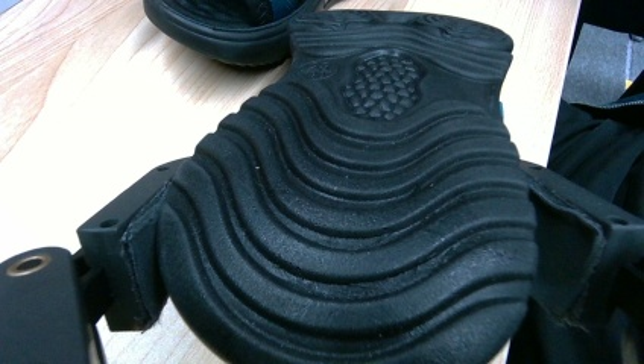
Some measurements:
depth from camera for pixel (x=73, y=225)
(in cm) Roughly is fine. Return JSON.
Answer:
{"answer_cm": 14}
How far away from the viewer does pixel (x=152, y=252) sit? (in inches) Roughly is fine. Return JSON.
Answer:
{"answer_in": 3}
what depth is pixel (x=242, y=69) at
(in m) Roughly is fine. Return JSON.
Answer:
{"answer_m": 0.19}
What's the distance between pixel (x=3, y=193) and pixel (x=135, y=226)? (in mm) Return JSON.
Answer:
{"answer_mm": 121}
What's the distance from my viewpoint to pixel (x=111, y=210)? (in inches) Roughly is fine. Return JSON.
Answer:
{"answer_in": 3}
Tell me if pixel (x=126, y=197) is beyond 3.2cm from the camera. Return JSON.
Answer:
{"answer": true}
